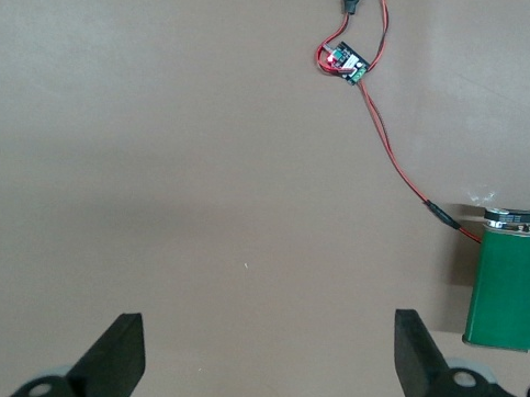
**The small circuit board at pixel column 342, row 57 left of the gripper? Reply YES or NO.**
NO

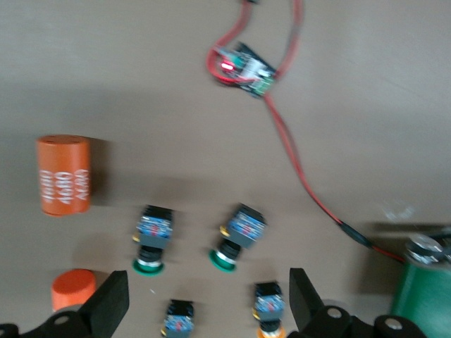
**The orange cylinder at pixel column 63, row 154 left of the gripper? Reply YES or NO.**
YES

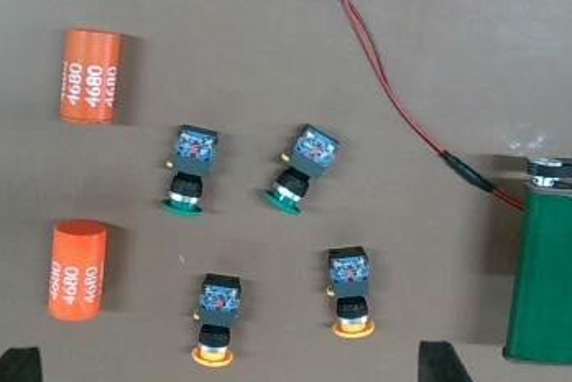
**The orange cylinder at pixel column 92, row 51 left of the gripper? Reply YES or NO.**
YES

